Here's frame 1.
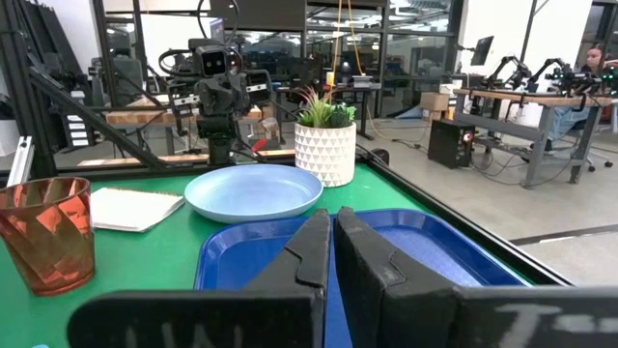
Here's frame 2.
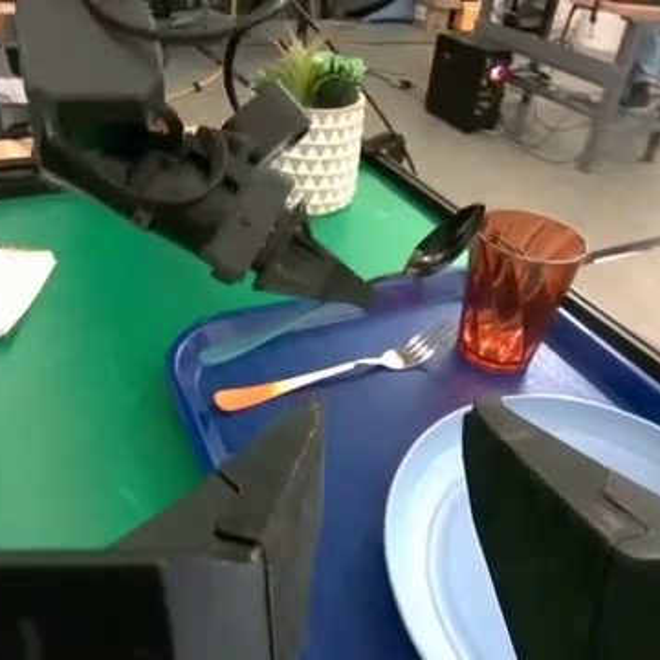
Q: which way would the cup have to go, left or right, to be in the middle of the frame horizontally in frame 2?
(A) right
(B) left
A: B
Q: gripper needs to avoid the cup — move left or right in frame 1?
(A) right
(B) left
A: A
